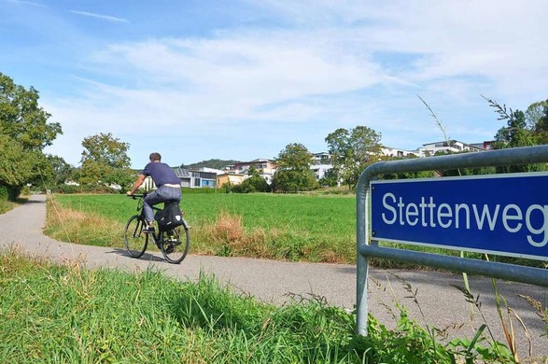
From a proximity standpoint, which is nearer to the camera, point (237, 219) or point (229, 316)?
point (229, 316)

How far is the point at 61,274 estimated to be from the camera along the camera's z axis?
186 inches

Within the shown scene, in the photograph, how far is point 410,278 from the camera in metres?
6.69

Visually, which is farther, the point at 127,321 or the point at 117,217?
the point at 117,217

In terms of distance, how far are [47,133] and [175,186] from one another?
2246 inches

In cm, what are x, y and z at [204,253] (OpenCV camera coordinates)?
(-136, 140, 947)

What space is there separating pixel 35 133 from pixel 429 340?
63.1m

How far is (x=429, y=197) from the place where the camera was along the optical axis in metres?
2.31

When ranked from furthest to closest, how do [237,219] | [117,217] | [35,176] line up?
[35,176] > [117,217] > [237,219]

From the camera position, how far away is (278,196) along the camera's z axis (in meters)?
69.8

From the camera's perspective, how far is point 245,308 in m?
4.03

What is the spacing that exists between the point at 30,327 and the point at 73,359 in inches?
29.8

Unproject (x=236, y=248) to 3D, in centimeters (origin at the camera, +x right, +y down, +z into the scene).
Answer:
(-71, 127, 916)

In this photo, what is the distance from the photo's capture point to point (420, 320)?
464 centimetres

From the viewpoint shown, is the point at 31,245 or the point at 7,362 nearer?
the point at 7,362

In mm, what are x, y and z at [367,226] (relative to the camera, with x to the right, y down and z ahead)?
(529, 252, 2747)

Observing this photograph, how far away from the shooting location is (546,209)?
5.91 ft

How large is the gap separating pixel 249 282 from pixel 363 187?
4.09 metres

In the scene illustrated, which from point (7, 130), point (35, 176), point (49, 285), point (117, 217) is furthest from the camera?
point (7, 130)

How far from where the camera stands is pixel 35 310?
3.69 meters

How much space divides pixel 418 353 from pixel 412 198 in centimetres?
87

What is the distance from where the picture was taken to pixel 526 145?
2.62m

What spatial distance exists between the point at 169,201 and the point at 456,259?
23.6 ft
